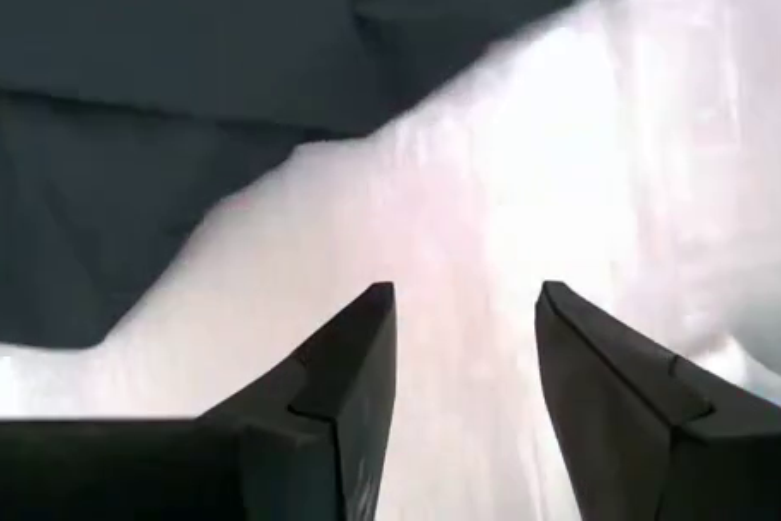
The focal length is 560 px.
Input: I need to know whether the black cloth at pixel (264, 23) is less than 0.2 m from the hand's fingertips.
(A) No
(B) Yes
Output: (A)
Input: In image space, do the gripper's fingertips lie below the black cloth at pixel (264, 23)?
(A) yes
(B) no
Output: (A)
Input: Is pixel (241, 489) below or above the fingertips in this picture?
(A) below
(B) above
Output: (A)
